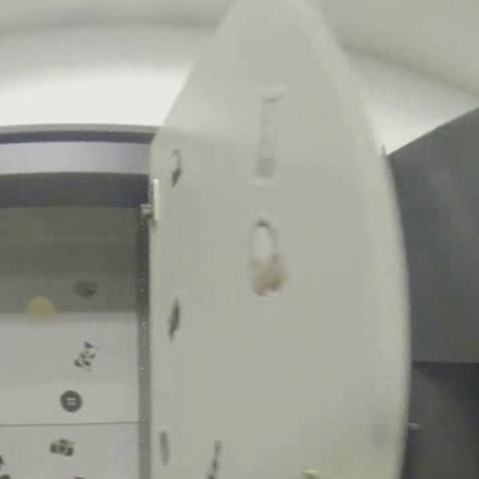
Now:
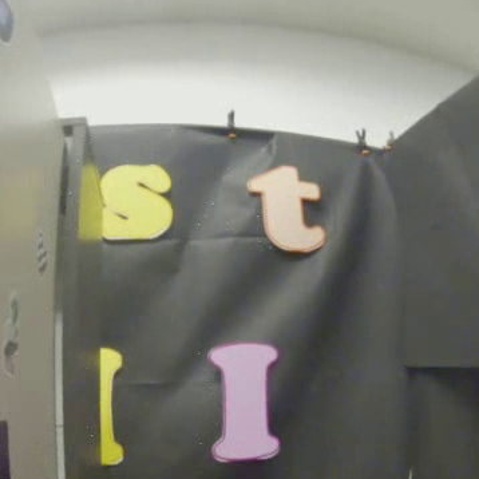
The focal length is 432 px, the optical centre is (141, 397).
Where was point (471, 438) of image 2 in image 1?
[462, 425]
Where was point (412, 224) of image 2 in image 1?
[404, 233]
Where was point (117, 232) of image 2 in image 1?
hidden
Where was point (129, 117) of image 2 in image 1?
[138, 118]
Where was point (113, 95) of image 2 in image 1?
[121, 95]
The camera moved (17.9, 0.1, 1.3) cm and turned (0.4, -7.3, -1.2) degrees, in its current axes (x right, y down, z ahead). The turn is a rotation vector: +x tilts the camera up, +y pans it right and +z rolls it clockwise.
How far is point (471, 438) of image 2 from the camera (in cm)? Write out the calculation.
Match in image 1: (462, 425)
Lens distortion: too large to triangulate
Depth ≈ 73.1 cm
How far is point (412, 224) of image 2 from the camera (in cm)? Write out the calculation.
Match in image 1: (404, 233)
Lens distortion: too large to triangulate
Depth ≈ 86.6 cm
